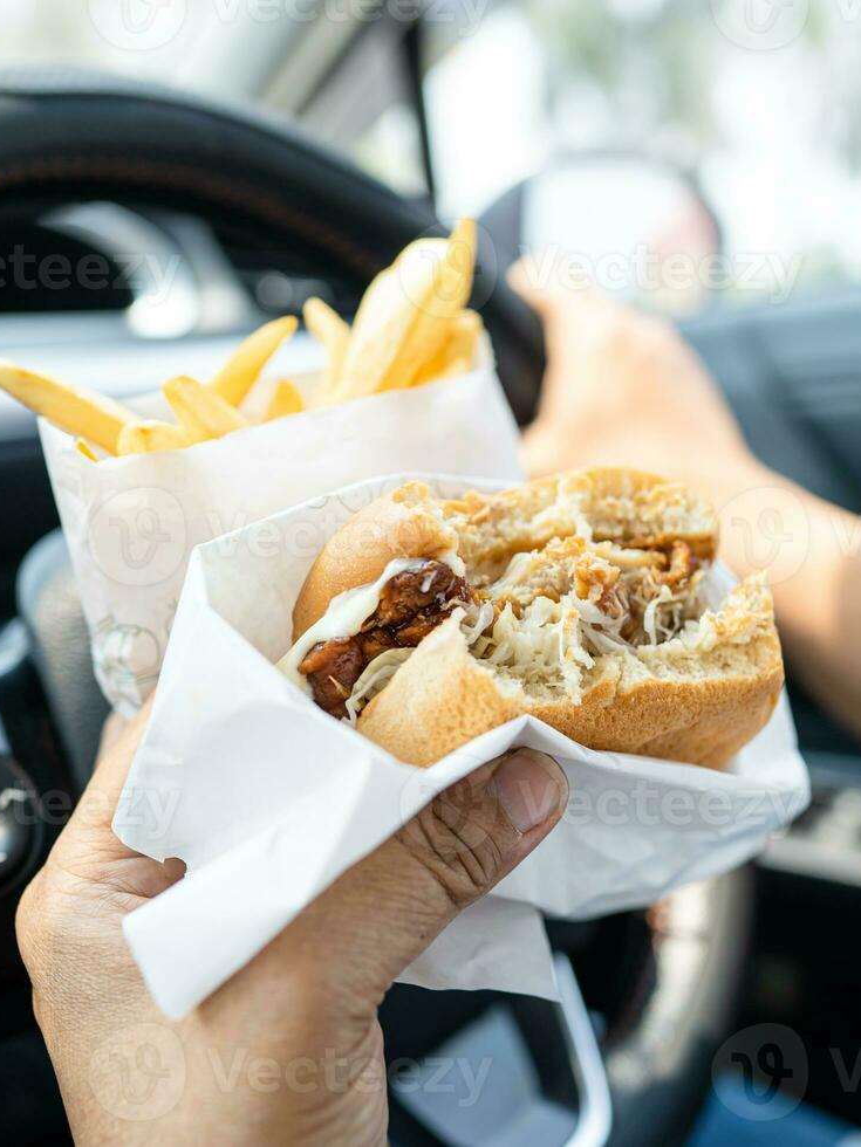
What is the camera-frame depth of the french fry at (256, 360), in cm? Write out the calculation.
Opposite edges: (291, 316), (224, 401)
Real size parallel to the image plane ≈ 2.3 cm
Size in the image = sqrt((291 - 224)^2 + (401 - 316)^2) = 108 px
Focal length ≈ 1350 px
Depth = focal length * real size / size in the image = 1350 * 2.3 / 108 = 28.7 cm
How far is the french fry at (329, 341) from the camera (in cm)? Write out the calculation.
Opposite edges: (318, 297), (336, 401)
Real size parallel to the image plane ≈ 2.5 cm
Size in the image = sqrt((336 - 318)^2 + (401 - 297)^2) = 106 px
Depth = focal length * real size / size in the image = 1350 * 2.5 / 106 = 31.8 cm
